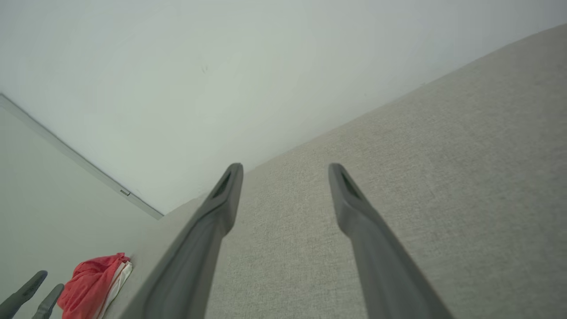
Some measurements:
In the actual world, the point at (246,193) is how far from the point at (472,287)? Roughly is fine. 355 millimetres
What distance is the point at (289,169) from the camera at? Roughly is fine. 402 millimetres
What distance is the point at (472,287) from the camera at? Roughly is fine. 143 millimetres
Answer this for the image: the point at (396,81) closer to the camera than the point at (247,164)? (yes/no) Yes
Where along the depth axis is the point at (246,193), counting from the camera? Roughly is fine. 433 millimetres
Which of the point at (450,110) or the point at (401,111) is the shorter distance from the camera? The point at (450,110)
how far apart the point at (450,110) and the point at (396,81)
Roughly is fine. 278 millimetres
